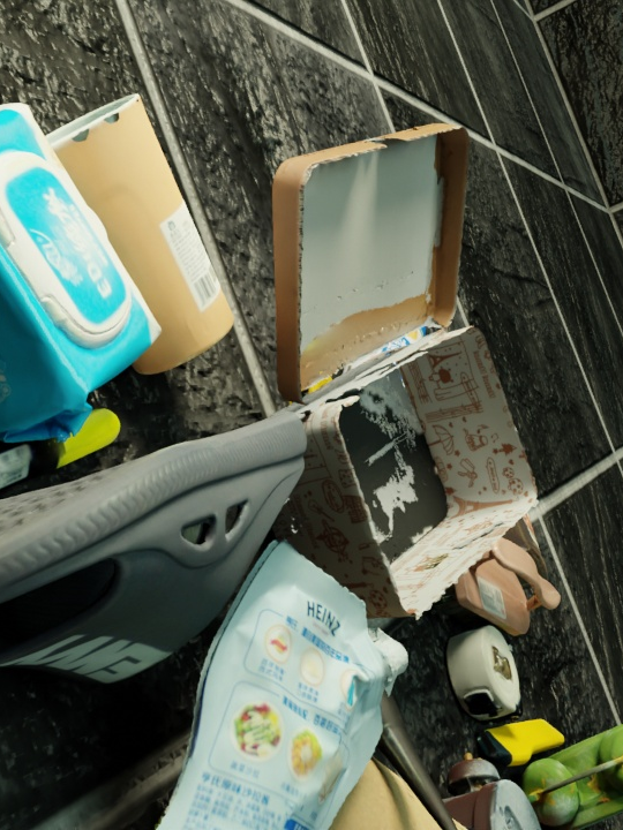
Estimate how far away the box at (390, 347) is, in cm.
63.0
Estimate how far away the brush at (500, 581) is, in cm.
81.1
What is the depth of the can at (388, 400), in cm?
79.5
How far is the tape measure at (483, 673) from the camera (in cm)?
78.2
